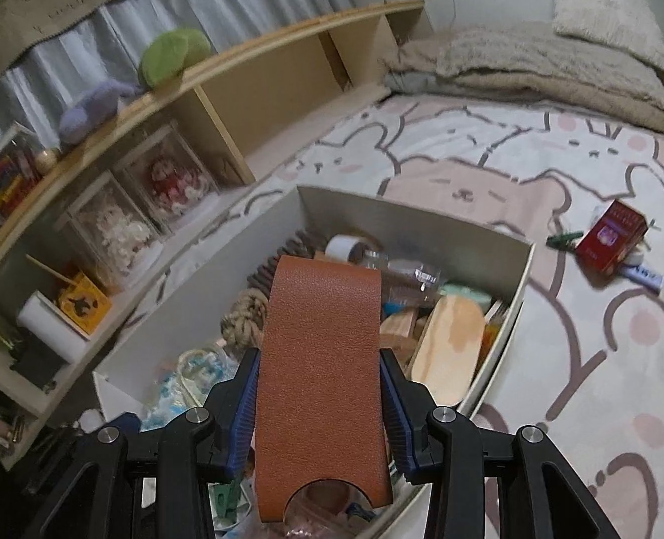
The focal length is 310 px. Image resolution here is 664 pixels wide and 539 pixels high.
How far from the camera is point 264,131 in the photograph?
85.8 cm

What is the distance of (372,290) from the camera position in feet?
0.412

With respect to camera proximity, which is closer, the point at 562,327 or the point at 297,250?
the point at 562,327

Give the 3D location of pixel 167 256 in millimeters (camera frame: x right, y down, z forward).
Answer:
(-321, -27, 546)

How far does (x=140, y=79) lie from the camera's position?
1.335 feet

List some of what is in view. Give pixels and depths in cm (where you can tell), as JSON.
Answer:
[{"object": "bunny-patterned bedsheet", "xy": [492, 174], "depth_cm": 44.4}, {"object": "green clothes peg", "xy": [567, 238], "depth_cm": 29.0}, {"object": "small white tube", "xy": [642, 274]}, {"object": "red rectangular carton", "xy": [612, 234]}]

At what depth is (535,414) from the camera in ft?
0.637

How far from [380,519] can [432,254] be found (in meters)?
0.220

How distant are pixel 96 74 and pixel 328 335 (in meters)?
0.903

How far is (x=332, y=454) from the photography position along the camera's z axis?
0.089 m

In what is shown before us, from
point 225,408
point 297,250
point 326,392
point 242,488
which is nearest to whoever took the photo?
point 225,408

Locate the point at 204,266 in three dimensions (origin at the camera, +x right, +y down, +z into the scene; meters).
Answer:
(-0.127, -0.004, 0.292)

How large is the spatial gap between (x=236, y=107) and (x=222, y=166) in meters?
0.302

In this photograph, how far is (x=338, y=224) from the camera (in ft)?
1.119

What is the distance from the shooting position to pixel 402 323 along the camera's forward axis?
235 millimetres

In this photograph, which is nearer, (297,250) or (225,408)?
(225,408)

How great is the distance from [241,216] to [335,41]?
84.5 centimetres

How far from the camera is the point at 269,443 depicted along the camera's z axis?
9.0 cm
